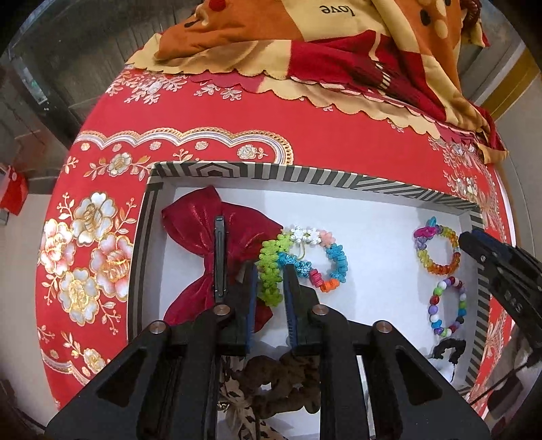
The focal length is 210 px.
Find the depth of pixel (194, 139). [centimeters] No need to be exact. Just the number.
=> 18
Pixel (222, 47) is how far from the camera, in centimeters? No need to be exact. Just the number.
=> 20
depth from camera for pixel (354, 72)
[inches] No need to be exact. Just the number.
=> 8
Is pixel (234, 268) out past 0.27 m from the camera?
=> no
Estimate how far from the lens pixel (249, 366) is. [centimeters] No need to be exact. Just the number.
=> 11
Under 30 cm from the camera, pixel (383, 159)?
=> yes
